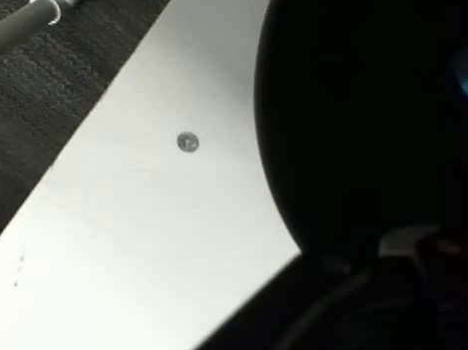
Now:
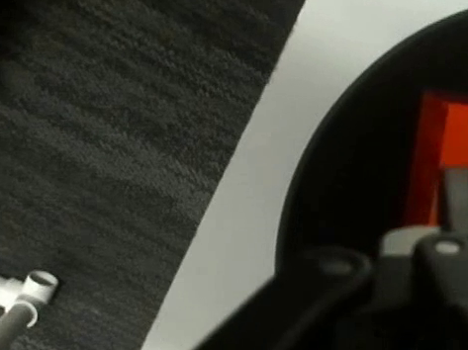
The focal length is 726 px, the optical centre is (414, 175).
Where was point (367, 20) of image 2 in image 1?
out of view
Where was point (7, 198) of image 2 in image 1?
out of view
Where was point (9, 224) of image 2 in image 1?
out of view
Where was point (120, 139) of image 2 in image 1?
out of view
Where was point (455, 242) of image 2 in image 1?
on the gripper
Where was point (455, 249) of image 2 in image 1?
on the gripper
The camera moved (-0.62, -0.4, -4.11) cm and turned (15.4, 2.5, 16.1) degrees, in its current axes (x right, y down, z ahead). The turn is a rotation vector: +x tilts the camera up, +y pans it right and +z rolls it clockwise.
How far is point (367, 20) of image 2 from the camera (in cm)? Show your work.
Same point in image 1: out of view, so can't triangulate
Depth ≈ 32.5 cm
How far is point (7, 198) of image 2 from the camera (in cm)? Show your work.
Same point in image 1: out of view, so can't triangulate
Depth ≈ 111.1 cm
